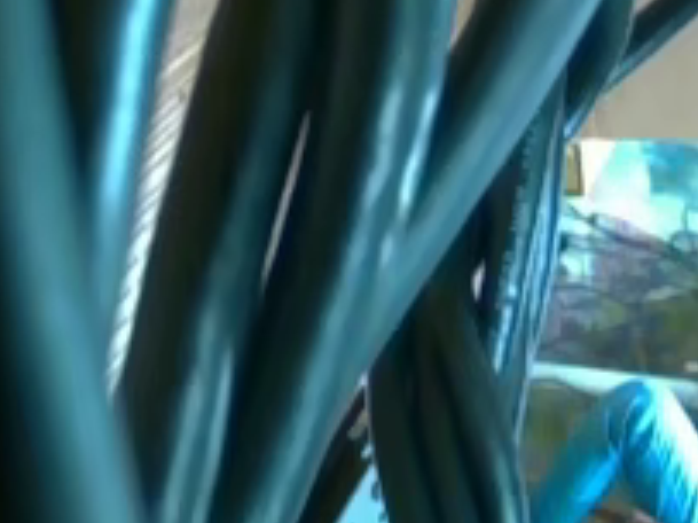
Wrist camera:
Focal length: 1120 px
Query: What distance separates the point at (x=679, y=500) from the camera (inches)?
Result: About 73.1 inches
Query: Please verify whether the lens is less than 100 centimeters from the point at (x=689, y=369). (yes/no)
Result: No
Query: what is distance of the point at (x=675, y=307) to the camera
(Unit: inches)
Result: About 98.4 inches
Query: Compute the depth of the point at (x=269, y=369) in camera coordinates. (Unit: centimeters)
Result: About 8.2 centimeters
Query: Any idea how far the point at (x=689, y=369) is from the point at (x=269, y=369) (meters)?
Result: About 2.460 meters
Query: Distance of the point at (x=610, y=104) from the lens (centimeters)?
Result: About 89.8 centimeters
